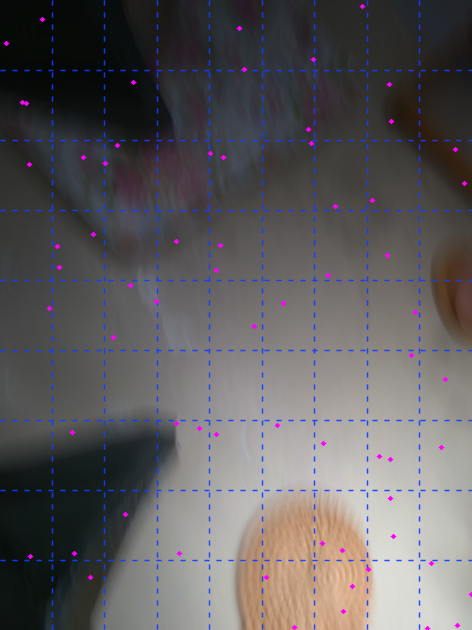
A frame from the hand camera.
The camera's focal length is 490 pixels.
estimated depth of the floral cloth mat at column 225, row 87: 41 cm.
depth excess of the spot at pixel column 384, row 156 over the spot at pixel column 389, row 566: 11 cm.
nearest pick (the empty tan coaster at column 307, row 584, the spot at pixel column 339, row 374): The empty tan coaster at column 307, row 584.
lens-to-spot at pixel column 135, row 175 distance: 36 cm.
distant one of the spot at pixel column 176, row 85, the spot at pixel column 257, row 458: The spot at pixel column 176, row 85.
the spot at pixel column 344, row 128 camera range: 45 cm.
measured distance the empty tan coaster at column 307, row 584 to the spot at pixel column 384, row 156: 37 cm.
